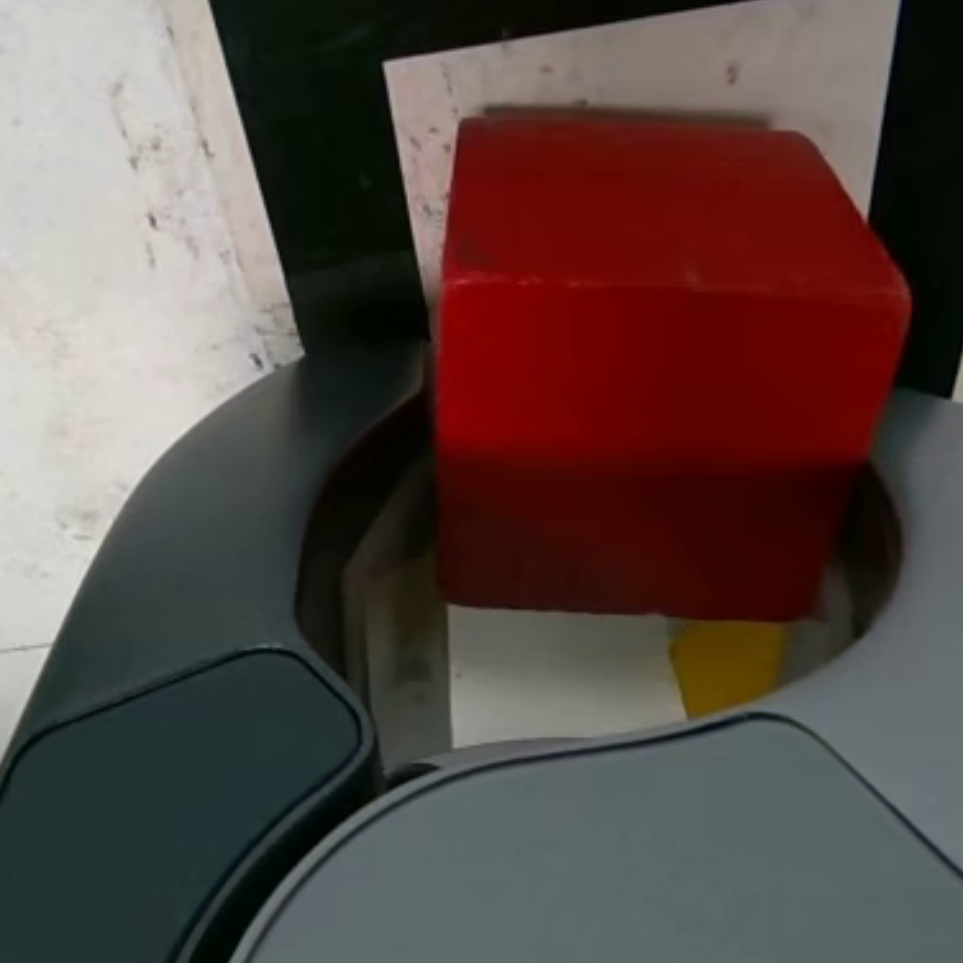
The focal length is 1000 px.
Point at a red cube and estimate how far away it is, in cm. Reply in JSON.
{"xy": [667, 352], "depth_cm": 8.9}
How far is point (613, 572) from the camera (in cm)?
10.4
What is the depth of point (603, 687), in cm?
19.4
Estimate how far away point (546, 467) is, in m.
0.10
